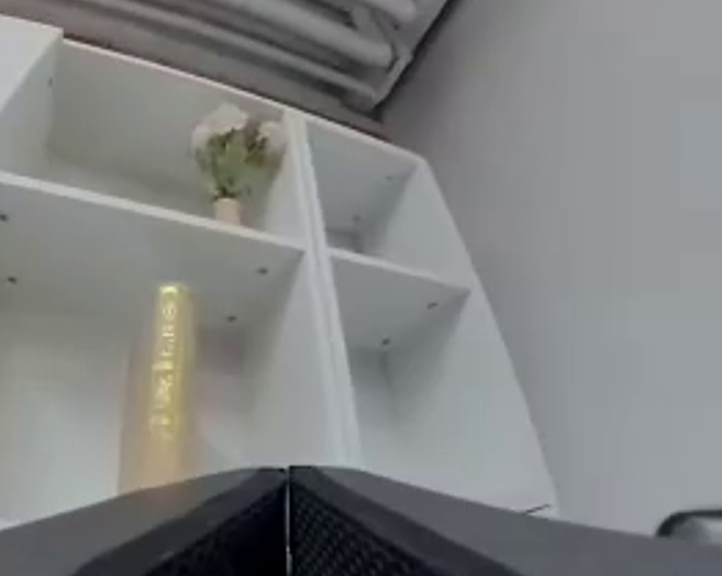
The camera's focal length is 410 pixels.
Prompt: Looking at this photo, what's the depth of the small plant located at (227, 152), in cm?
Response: 60.0 cm.

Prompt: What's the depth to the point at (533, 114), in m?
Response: 1.060 m.

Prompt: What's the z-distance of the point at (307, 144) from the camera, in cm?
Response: 65.8 cm.

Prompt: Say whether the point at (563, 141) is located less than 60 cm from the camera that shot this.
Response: No.

